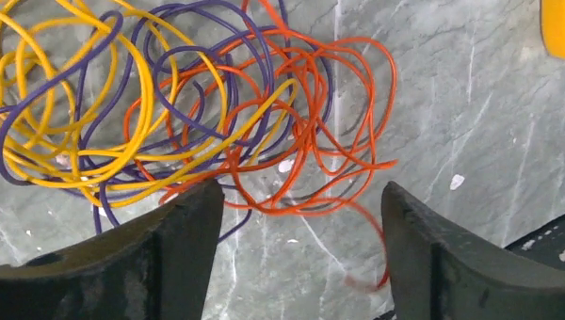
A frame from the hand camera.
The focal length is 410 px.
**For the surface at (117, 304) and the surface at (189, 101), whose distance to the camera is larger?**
surface at (189, 101)

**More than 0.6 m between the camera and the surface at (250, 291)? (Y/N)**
N

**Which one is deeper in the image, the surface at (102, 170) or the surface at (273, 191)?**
surface at (273, 191)

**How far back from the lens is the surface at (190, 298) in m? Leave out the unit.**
0.117

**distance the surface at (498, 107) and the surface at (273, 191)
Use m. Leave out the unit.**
0.135

